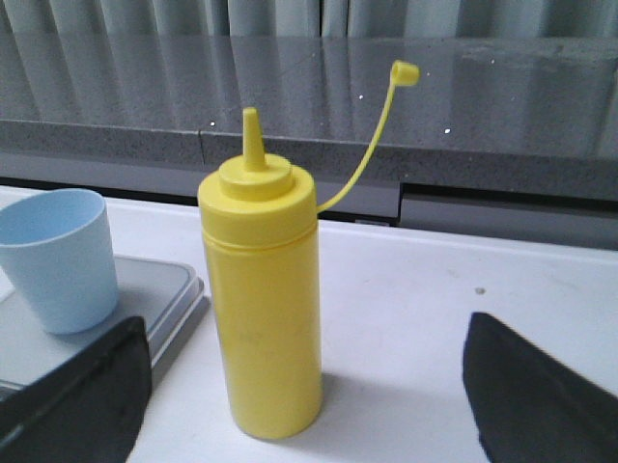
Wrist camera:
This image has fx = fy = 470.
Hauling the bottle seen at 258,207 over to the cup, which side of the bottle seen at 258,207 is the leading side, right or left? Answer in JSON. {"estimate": "left"}
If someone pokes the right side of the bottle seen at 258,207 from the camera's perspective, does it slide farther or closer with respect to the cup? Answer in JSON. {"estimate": "closer"}
